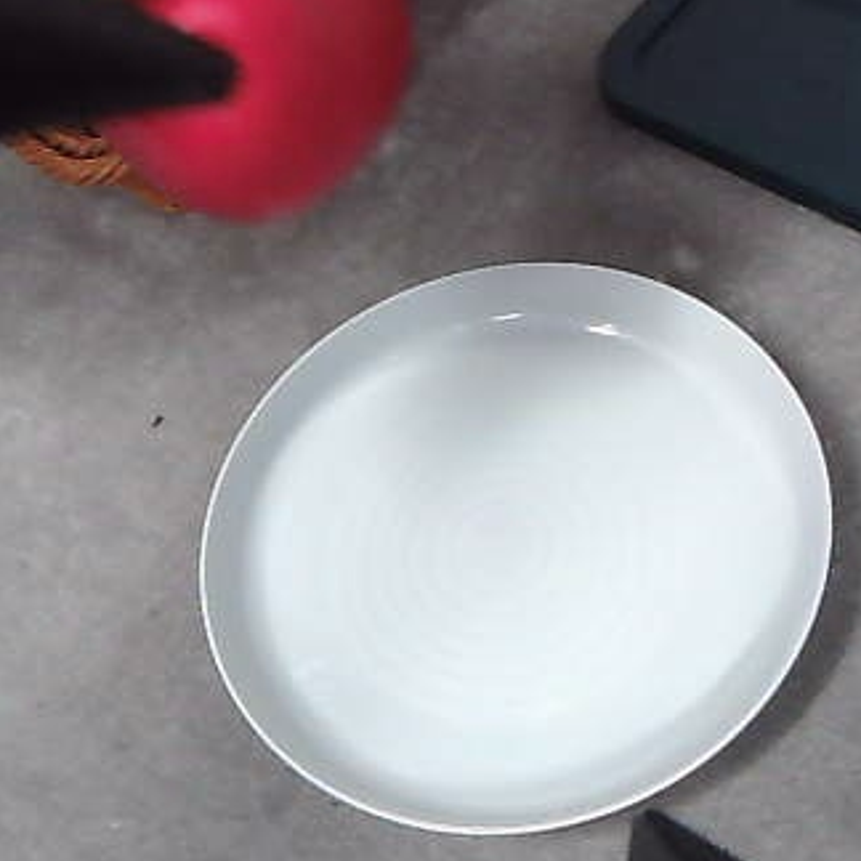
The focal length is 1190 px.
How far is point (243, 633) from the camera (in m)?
0.378
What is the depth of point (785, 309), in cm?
37.0
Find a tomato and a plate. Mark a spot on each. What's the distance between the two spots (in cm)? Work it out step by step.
Tomato: at (267, 65), depth ≈ 25.8 cm
Plate: at (516, 546), depth ≈ 36.7 cm
Gap in the image plane ≈ 12.7 cm
Depth gap = 36.7 − 25.8 = 10.9 cm
Total distance = √(gap in the image plane² + depth gap²) = √(12.7² + 10.9²) = 16.7 cm
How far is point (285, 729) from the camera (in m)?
0.359
